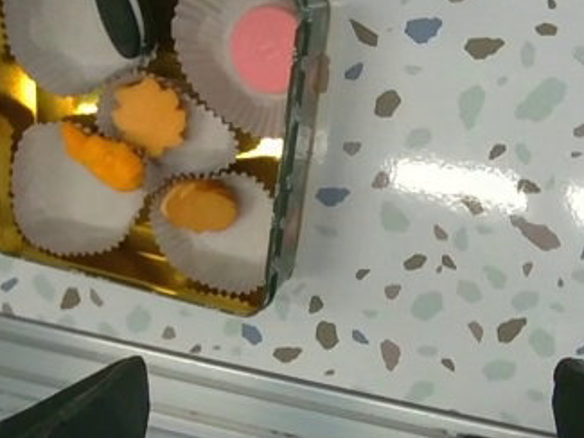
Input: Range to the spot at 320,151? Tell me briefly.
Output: 40.3 cm.
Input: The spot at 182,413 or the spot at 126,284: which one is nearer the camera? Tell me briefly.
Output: Should be the spot at 126,284.
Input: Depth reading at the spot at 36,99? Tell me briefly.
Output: Maybe 42.3 cm.
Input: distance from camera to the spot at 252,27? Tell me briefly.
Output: 38.2 cm, roughly.
